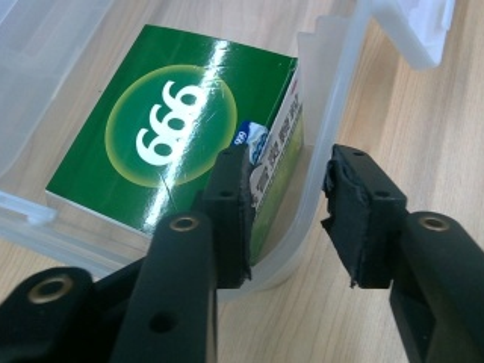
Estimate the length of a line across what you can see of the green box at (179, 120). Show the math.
Actual size ≈ 8.4 cm
Opposite edges: (118, 223), (228, 40)
Size in pixels = √((228 - 118)² + (223 - 40)²) = 214 px
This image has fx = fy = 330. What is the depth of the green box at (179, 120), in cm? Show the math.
Depth = focal length · actual size / size in pixels = 330 · 8.4 / 214 = 13.0 cm
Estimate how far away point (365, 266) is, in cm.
8.0
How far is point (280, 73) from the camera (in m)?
0.13
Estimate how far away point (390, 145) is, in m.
0.20
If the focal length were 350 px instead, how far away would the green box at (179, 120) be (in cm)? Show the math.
Depth = focal length · actual size / size in pixels = 350 · 8.4 / 214 = 13.7 cm
